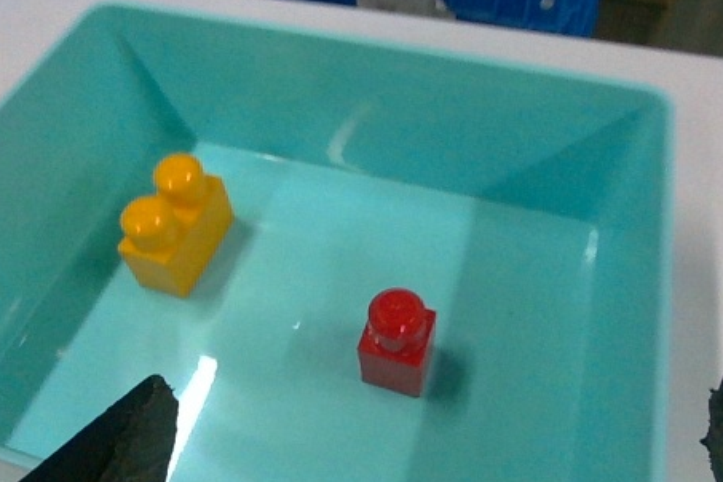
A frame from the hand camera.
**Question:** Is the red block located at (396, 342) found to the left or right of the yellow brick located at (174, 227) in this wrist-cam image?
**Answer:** Right

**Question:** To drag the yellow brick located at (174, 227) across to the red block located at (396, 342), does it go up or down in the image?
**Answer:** Down

